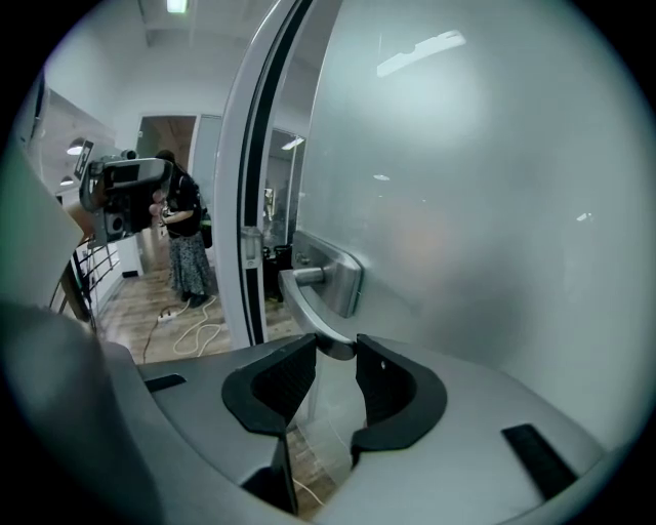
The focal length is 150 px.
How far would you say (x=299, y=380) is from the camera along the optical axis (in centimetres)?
7.8

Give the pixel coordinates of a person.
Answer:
(185, 241)

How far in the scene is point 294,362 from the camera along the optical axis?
0.250 ft

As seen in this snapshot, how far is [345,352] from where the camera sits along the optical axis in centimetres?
9.4
